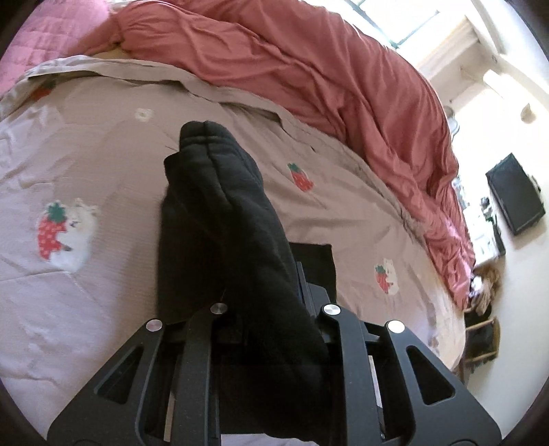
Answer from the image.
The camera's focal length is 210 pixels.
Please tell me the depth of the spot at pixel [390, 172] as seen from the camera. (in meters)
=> ~0.563 m
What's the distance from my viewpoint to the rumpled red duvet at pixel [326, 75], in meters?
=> ~0.424 m
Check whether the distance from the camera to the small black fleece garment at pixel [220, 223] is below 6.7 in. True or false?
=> True
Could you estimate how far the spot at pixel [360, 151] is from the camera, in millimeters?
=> ~561 mm
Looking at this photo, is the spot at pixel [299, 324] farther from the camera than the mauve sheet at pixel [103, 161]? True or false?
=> False
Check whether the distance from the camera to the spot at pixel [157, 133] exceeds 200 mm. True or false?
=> True
